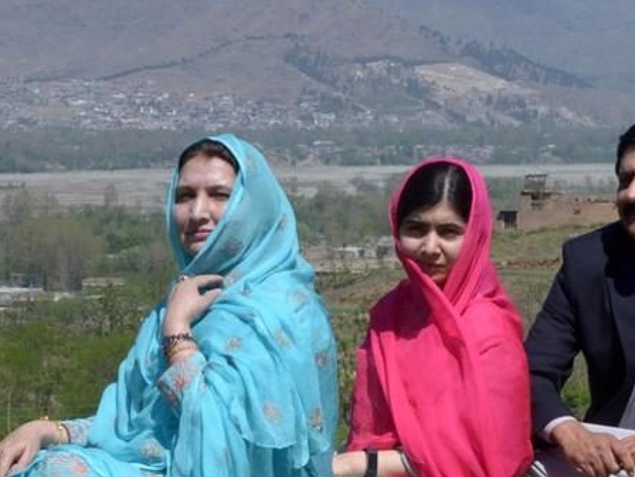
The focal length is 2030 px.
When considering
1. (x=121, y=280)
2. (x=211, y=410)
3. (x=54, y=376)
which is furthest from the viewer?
(x=121, y=280)

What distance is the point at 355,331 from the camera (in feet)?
137

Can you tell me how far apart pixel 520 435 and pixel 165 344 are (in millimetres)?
889

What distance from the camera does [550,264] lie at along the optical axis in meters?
54.2

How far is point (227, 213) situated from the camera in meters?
4.47

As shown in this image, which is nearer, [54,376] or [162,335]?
[162,335]

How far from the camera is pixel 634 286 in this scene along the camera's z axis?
4973 millimetres

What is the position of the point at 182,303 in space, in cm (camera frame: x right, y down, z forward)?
(-30, 14, 442)

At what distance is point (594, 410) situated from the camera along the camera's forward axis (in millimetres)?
5064

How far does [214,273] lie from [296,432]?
447mm

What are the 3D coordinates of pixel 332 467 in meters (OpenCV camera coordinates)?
(0.03, 0.51, 4.51)

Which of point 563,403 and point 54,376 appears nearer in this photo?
point 563,403

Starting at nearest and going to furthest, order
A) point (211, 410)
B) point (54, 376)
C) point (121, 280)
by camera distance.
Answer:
point (211, 410) < point (54, 376) < point (121, 280)

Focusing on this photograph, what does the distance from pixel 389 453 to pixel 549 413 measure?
389mm

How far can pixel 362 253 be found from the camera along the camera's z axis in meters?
79.4

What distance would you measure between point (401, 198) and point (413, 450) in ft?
2.03

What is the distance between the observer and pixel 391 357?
4757 millimetres

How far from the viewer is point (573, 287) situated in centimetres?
502

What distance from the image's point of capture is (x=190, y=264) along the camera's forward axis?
4578mm

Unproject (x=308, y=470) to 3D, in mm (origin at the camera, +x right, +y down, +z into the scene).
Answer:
(-20, 500, 4376)

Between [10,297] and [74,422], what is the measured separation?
222 ft

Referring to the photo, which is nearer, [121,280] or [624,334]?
[624,334]

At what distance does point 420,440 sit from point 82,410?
33996 millimetres
